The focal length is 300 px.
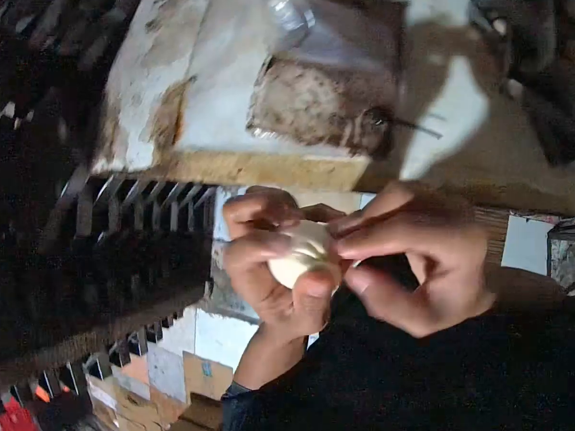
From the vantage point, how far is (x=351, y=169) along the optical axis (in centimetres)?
52.7

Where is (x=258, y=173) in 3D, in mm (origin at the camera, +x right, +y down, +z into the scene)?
(-57, -81, 566)

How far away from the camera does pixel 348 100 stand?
0.521 meters

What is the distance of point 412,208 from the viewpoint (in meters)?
0.153

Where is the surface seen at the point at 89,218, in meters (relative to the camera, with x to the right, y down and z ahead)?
(-0.635, 0.013, 0.785)

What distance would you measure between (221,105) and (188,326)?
1.469m

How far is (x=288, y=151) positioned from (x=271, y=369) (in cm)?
38.0

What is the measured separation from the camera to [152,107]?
626mm

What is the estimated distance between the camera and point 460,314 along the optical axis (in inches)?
6.33

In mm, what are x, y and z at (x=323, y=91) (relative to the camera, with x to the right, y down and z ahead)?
(67, -239, 533)

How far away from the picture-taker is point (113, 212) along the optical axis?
87.4 cm

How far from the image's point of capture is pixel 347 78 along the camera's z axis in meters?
0.521

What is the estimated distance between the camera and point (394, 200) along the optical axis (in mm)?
161

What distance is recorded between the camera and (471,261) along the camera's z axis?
14.5 cm

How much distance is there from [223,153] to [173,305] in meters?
1.231

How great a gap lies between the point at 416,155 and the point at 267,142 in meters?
0.282

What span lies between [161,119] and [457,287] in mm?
672
